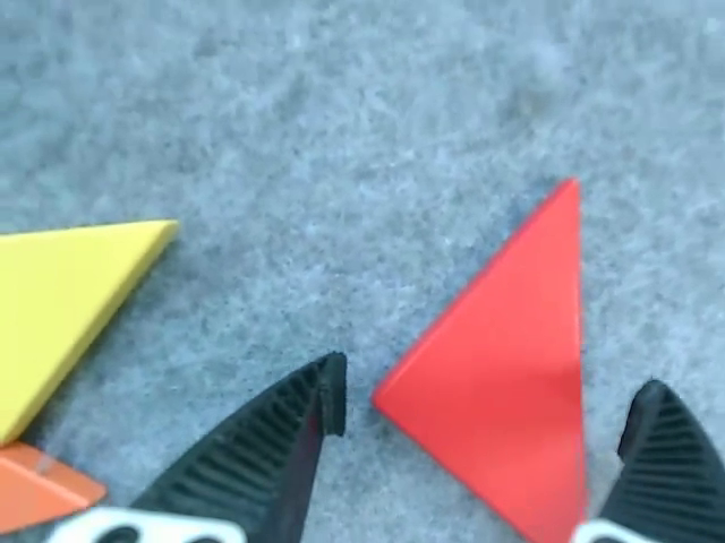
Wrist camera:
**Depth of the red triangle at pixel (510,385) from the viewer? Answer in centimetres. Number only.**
11.4

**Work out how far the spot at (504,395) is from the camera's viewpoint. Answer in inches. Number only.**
4.5

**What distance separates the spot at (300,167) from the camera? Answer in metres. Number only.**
0.117

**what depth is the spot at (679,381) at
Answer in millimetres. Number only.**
122

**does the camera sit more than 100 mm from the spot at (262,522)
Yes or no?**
no

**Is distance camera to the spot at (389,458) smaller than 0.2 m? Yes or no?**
yes

